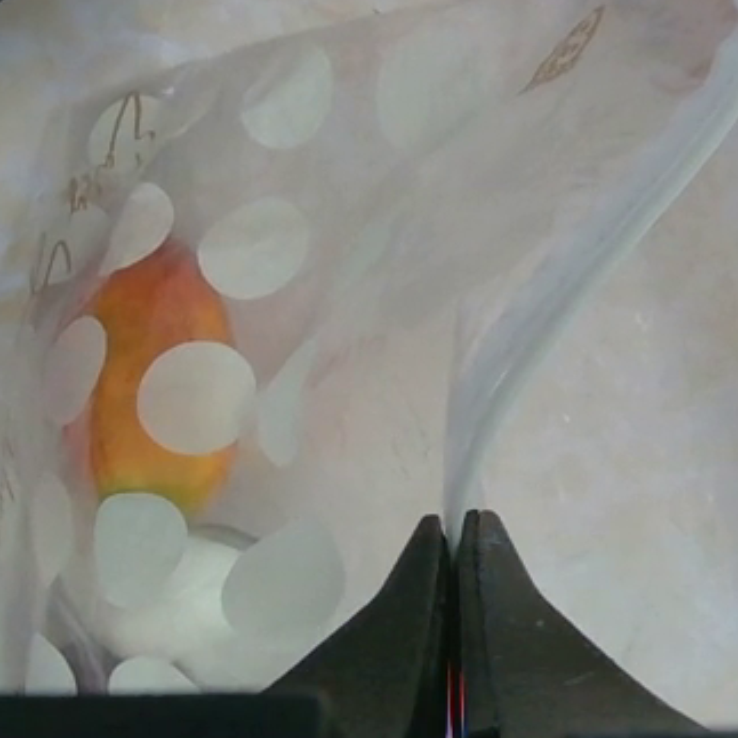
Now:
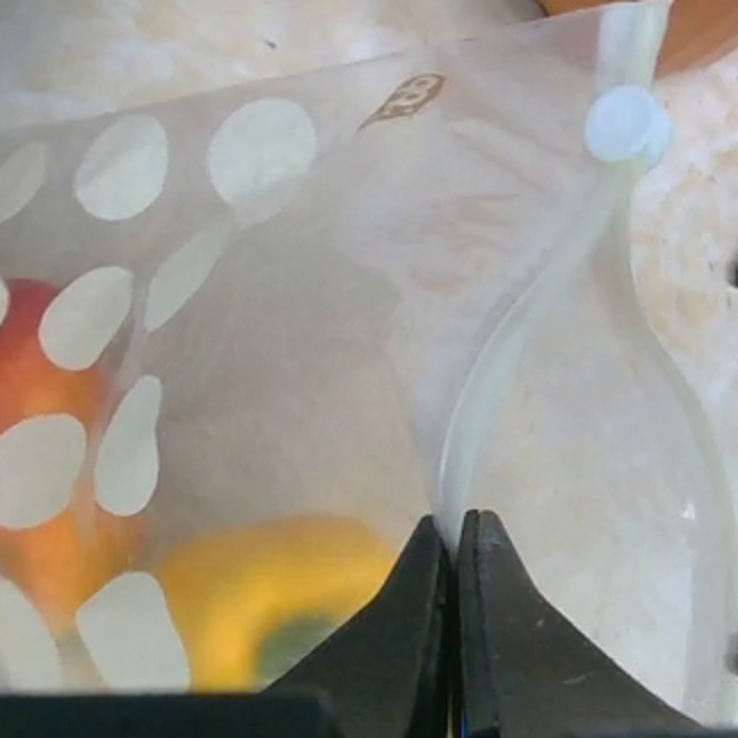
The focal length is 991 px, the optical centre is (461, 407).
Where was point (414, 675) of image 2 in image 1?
on the gripper
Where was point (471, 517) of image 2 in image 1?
on the gripper
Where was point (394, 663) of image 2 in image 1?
on the gripper
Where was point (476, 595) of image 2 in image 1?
on the gripper
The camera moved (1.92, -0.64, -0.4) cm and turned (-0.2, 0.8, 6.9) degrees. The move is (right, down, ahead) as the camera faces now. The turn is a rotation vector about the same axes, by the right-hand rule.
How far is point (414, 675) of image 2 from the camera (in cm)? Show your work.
Same point in image 1: it moves with the camera, so can't triangulate
Depth ≈ 8.7 cm
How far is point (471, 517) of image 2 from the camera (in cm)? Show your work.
Same point in image 1: it moves with the camera, so can't triangulate
Depth ≈ 14.3 cm
